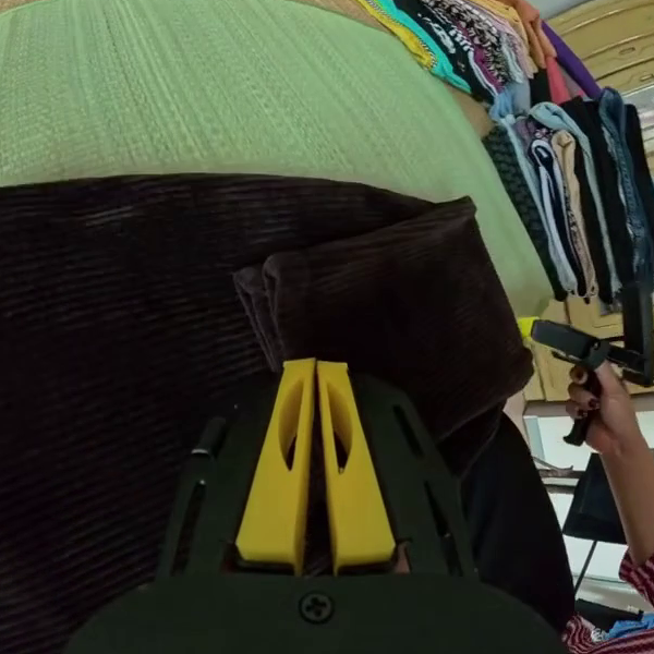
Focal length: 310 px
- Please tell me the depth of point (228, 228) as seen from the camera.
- 176 mm
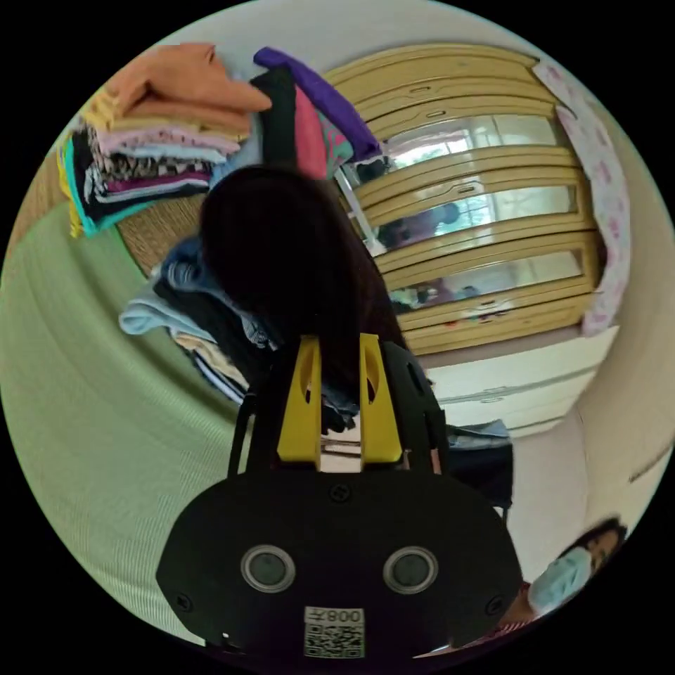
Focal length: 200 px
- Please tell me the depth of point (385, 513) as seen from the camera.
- 41 mm
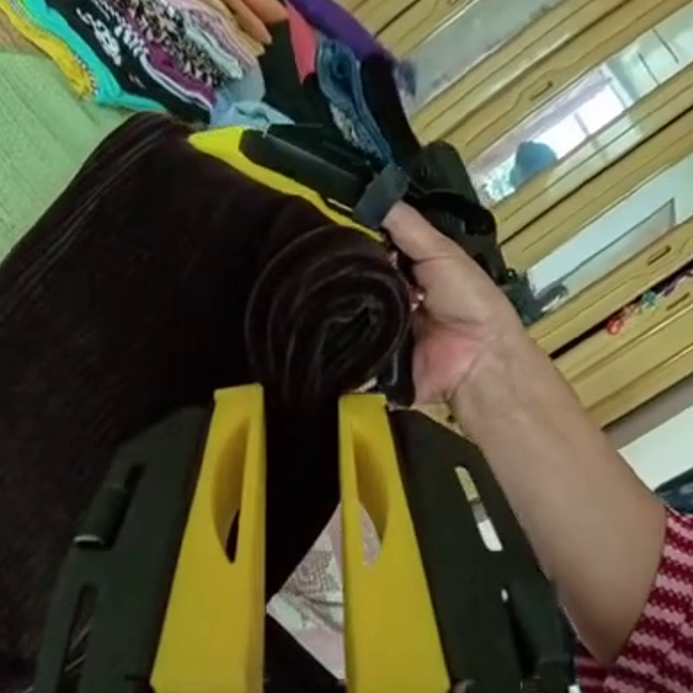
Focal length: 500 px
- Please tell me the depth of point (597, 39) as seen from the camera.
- 1238 mm
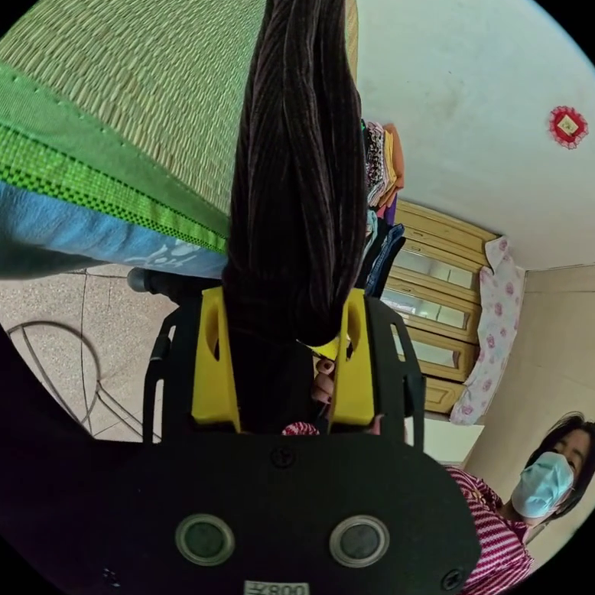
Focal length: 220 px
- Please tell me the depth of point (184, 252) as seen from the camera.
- 152 mm
